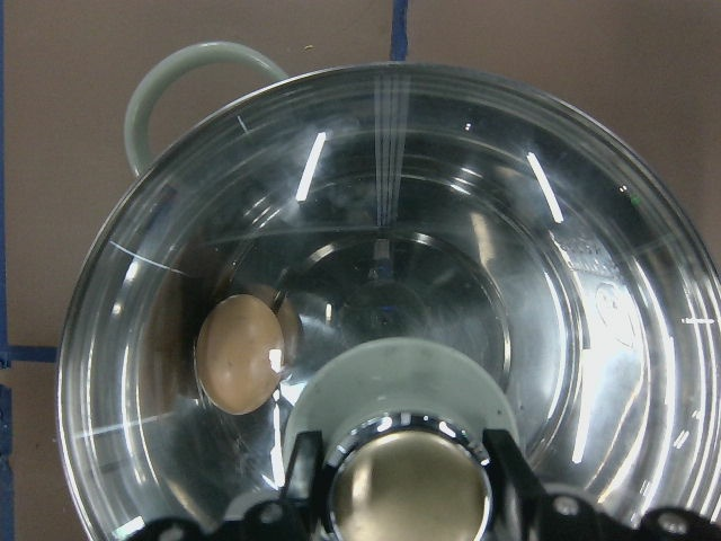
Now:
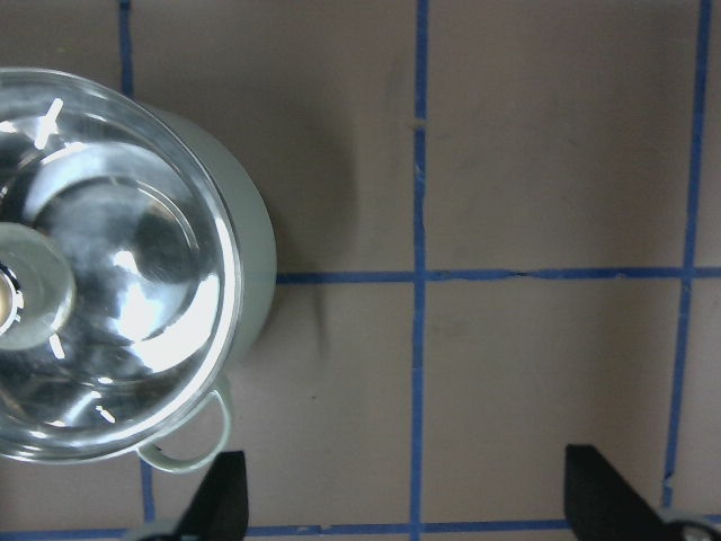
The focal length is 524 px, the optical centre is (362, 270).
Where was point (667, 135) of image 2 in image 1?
out of view
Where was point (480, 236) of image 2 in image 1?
out of view
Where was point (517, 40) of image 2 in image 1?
out of view
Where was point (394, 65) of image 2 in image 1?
out of view
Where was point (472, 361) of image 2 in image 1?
out of view
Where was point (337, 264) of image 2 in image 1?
hidden
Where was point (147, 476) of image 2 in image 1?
out of view
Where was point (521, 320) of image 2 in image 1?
out of view
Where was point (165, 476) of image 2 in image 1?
out of view
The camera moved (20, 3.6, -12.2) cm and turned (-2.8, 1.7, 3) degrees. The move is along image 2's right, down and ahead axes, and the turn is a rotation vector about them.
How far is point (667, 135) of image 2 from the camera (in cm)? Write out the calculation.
Match in image 1: out of view, so can't triangulate
Estimated depth ≈ 44.1 cm
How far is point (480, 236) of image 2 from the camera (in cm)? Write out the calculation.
Match in image 1: out of view, so can't triangulate
Estimated depth ≈ 45.0 cm
